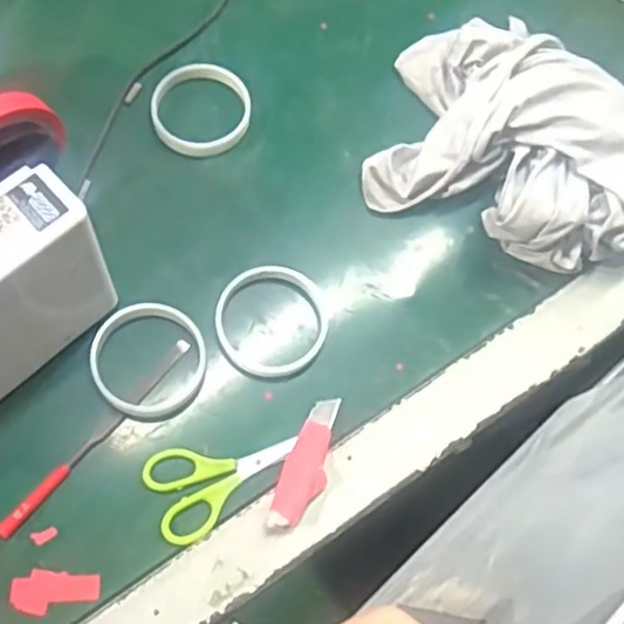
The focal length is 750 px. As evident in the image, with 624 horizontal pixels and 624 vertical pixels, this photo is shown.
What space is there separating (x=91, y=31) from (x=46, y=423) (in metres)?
0.371

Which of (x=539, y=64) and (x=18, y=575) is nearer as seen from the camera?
(x=18, y=575)

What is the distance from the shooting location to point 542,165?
0.569 metres

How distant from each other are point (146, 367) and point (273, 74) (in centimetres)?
28.4

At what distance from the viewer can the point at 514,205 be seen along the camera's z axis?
56.3cm

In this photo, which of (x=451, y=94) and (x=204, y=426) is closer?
(x=204, y=426)

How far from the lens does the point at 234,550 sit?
1.680 ft

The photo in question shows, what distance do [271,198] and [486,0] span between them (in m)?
0.296

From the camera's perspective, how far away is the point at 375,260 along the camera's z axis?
60.9 centimetres

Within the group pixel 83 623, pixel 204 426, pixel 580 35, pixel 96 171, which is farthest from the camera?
pixel 580 35

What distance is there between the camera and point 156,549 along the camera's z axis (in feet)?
1.666

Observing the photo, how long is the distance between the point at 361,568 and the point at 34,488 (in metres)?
0.230

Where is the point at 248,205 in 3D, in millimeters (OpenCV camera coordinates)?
(-53, -89, 616)

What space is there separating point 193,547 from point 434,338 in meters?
0.236

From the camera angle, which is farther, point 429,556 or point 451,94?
point 451,94

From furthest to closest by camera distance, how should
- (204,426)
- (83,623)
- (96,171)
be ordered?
(96,171), (204,426), (83,623)

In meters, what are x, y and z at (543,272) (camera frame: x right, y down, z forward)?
(0.182, -0.033, 0.616)

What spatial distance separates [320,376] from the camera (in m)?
0.564

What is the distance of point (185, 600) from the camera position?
1.624 ft

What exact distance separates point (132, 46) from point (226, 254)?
9.26 inches

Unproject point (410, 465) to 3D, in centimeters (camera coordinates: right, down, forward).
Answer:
(6.8, 10.7, 54.2)

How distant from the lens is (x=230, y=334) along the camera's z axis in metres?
0.563

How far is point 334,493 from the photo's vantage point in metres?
0.528
